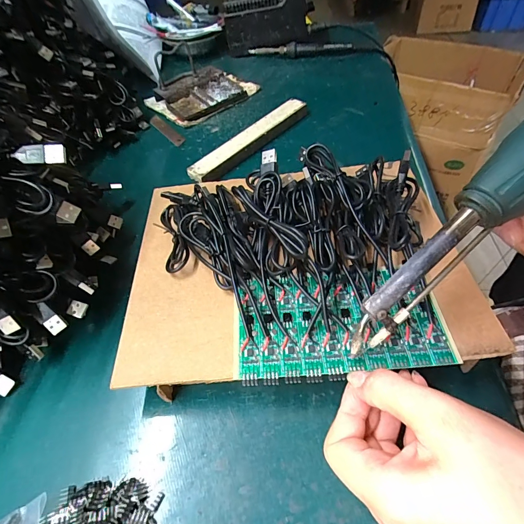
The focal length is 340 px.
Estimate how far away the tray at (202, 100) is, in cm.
52.9
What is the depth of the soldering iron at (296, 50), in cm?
60.1
